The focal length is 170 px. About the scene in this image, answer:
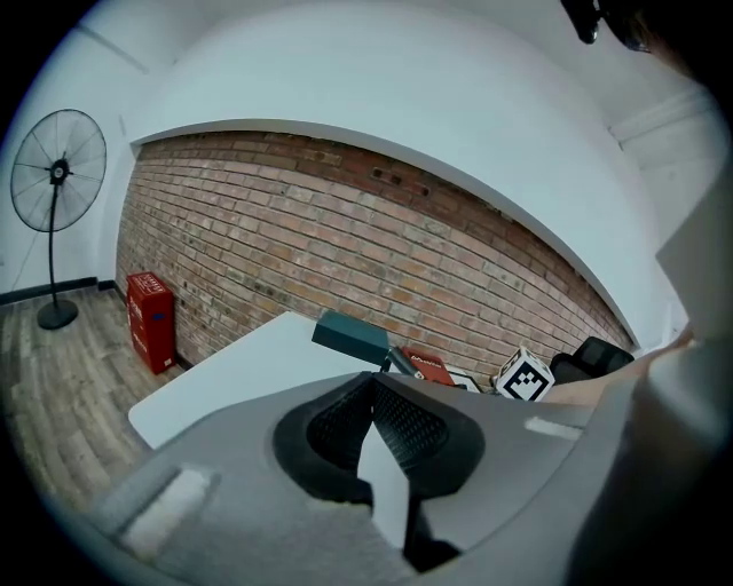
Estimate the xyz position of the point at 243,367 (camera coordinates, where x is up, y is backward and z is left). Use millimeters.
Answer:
(-169, -309, 271)

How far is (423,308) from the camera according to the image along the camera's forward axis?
2.146 ft

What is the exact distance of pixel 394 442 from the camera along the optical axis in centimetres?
7.6

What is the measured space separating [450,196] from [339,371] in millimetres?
725

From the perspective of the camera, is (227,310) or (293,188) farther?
(227,310)

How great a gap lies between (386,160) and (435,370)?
800 mm

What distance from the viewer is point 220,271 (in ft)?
2.173

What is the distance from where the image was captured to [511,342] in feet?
2.173

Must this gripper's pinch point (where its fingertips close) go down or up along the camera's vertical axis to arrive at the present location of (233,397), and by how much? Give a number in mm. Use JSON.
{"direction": "down", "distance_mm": 140}

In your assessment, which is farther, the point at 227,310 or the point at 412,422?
the point at 227,310

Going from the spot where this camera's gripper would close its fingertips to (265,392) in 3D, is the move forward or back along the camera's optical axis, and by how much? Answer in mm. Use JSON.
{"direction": "forward", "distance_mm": 171}

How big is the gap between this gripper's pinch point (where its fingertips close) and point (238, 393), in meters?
0.316

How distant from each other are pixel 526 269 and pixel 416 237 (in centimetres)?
54.0

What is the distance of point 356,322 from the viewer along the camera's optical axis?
64.2 cm

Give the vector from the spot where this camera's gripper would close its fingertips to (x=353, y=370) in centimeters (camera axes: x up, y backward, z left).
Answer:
(-17.5, -35.4, 5.0)

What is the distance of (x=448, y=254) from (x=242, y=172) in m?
0.971

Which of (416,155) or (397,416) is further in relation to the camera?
(416,155)

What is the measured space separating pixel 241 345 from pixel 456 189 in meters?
0.884

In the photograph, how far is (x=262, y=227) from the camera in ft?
2.063

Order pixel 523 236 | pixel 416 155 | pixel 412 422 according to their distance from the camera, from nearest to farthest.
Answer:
pixel 412 422 → pixel 416 155 → pixel 523 236

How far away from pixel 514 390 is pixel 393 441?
9.80 inches

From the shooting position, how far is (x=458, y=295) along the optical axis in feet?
2.109

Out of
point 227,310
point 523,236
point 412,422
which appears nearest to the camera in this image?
point 412,422

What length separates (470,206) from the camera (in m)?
0.590

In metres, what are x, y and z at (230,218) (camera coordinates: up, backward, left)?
(0.326, -0.626, 0.620)

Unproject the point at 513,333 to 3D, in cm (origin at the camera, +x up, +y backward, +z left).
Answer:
(-20.4, -65.6, -68.0)

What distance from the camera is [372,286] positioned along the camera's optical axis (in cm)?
64.9
